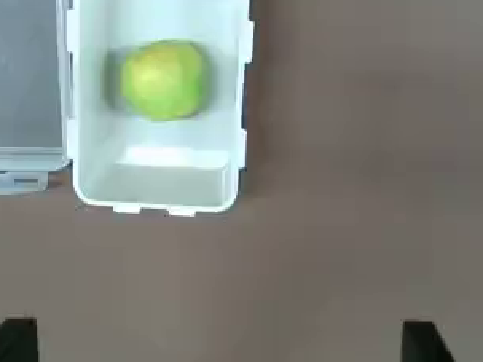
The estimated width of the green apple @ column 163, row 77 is 3.1 inches.
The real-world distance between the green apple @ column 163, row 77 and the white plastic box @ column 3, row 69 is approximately 8.1 inches.
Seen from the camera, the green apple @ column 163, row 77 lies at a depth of 21.3 inches.
